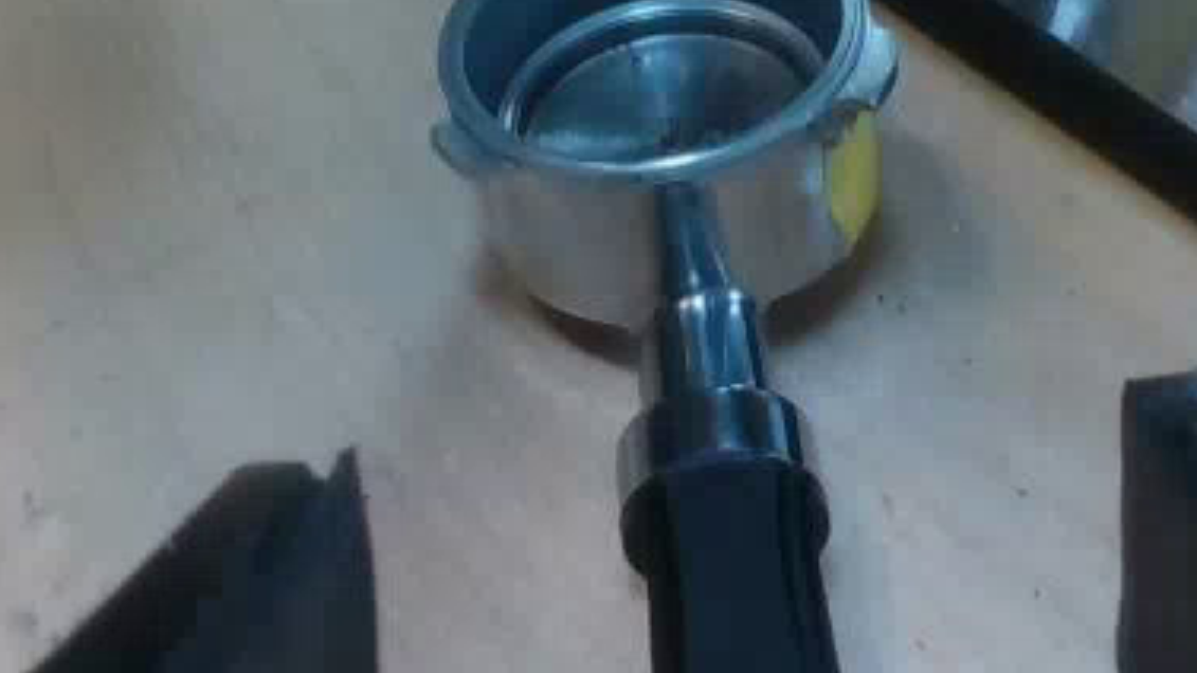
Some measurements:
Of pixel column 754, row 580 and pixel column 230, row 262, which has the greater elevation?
It's pixel column 754, row 580.
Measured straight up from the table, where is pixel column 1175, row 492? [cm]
It's 12.9 cm up.
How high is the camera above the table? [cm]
The camera is at 22.4 cm.
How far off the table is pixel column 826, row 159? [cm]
Its height is 3.7 cm.
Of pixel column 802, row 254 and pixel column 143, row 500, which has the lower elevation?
It's pixel column 143, row 500.
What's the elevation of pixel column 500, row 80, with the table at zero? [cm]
Its height is 2.7 cm.
